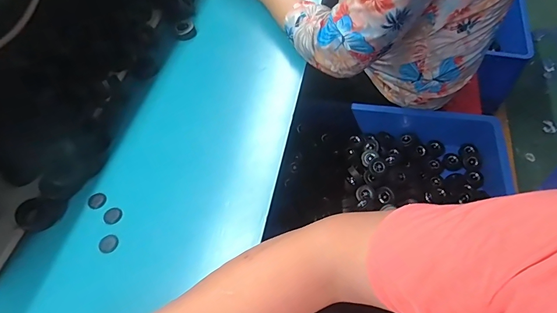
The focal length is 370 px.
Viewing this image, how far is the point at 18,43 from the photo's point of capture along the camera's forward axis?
1.768ft

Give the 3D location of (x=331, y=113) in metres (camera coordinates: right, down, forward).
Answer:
(0.115, -0.091, 0.776)

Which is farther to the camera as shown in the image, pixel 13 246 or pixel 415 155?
pixel 415 155

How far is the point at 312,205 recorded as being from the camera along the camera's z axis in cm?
69.2

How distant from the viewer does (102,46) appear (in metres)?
0.593

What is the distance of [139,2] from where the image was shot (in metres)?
0.634

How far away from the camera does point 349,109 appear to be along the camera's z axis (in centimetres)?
77.3

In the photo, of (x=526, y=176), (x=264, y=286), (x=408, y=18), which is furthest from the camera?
(x=526, y=176)

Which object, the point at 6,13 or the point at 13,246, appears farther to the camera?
the point at 6,13

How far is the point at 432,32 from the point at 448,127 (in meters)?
0.230

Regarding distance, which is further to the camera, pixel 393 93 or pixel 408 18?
pixel 393 93

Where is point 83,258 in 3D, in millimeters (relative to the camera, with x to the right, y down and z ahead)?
(-233, 124, 478)

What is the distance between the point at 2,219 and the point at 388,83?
0.651 m

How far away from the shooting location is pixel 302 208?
697 millimetres

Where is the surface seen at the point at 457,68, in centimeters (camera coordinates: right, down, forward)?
(35.3, -17.4, 69.3)

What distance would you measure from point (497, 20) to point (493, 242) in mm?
580

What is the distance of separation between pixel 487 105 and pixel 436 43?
0.972 meters

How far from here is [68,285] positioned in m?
0.468

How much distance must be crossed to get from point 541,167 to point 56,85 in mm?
1534

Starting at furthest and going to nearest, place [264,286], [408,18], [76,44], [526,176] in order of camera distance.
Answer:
[526,176] → [76,44] → [408,18] → [264,286]

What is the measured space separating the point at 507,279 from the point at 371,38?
1.229 feet

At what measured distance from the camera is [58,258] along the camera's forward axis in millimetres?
466

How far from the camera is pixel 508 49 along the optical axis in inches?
58.25
